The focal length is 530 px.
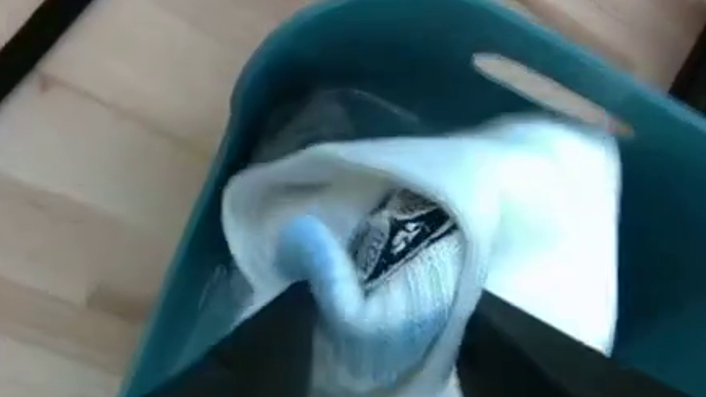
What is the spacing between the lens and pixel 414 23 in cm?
15.6

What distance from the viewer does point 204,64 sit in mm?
222

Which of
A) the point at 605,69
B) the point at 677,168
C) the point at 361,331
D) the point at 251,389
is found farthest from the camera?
the point at 677,168

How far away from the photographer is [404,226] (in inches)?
4.04

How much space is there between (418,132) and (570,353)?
17.2 centimetres

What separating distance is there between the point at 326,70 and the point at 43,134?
120 millimetres

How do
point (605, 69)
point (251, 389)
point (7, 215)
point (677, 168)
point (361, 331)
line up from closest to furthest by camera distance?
point (251, 389) < point (361, 331) < point (605, 69) < point (677, 168) < point (7, 215)

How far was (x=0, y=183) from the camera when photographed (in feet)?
0.705

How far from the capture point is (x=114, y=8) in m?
0.211

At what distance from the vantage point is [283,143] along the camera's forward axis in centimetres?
21.6

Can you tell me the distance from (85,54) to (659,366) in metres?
0.256

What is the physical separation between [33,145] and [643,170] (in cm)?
23.7

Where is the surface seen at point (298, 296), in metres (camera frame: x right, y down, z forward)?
(-0.010, 0.018, 0.095)

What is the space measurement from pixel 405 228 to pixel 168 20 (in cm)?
16.2

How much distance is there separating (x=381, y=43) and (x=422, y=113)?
2.37 inches

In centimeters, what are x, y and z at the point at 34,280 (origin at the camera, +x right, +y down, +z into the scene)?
(-13.9, 3.6, 22.5)

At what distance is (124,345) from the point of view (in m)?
0.239

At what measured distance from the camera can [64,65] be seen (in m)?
0.211

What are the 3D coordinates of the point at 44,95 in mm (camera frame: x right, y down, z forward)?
(-125, -42, 212)

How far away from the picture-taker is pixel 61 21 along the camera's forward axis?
207 mm

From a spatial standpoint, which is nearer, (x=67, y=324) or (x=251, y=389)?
(x=251, y=389)

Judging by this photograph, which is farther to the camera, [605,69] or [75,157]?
[75,157]

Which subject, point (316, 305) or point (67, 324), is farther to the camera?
point (67, 324)
